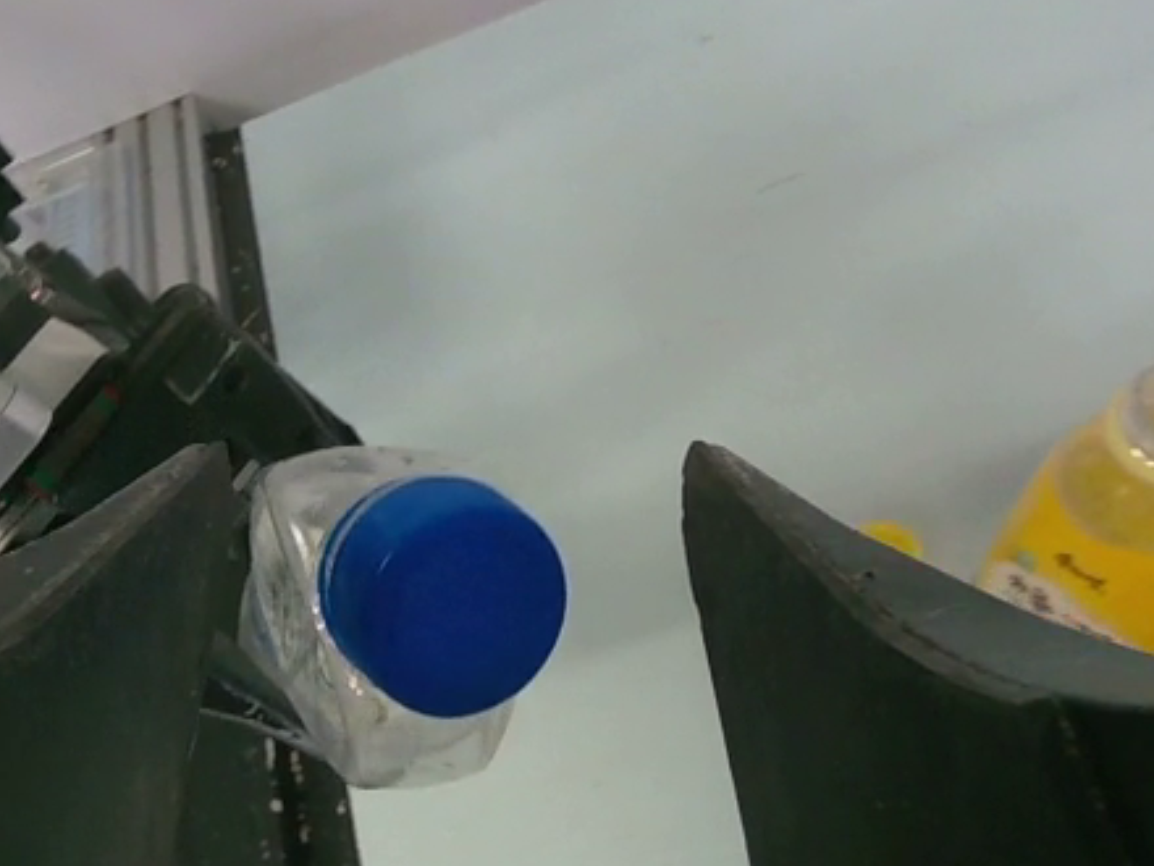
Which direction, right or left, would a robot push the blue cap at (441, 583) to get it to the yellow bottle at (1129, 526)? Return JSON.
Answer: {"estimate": "right"}
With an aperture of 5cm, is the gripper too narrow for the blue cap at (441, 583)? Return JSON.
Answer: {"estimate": false}
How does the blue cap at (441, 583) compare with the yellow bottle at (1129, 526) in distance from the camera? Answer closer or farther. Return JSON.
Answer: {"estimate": "closer"}
